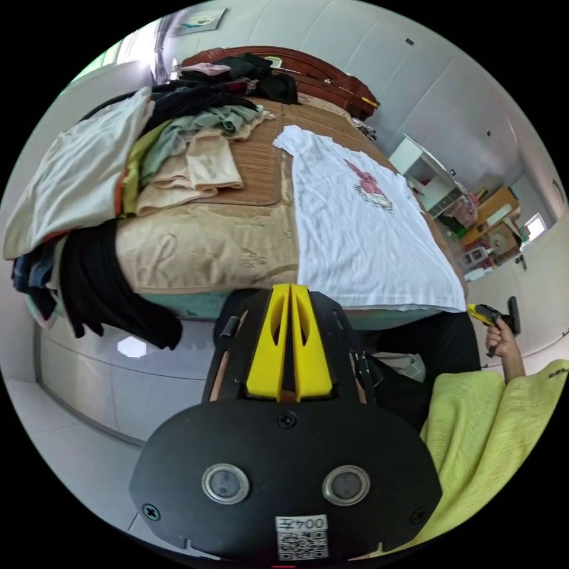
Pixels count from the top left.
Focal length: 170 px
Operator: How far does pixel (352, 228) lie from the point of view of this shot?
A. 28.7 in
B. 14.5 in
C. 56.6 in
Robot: B.
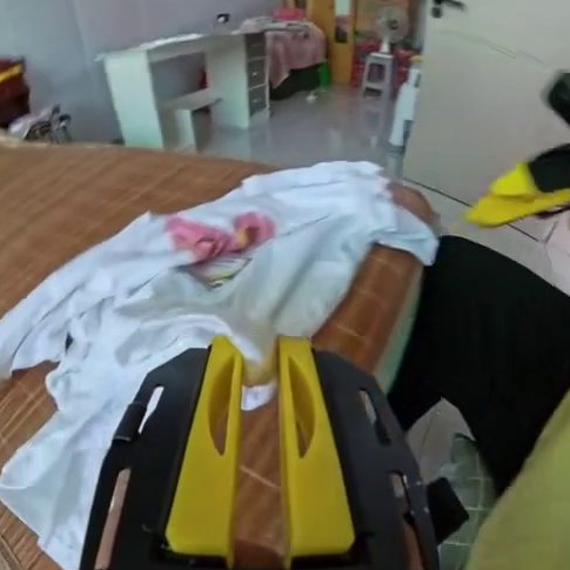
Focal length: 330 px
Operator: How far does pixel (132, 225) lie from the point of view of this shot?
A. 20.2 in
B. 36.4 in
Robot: A.
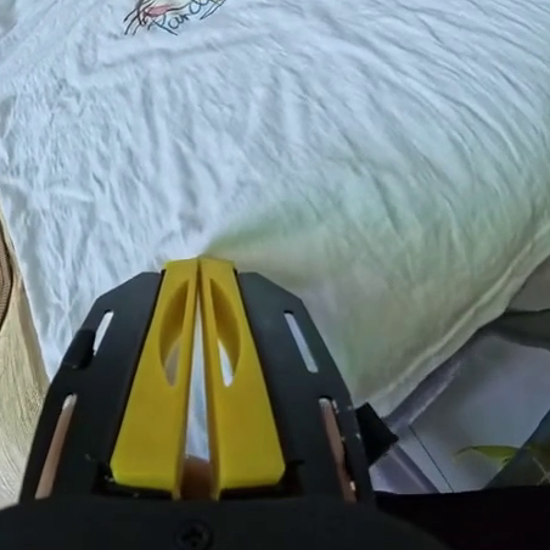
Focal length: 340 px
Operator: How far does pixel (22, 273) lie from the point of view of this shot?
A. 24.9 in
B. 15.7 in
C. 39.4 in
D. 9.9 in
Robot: D.
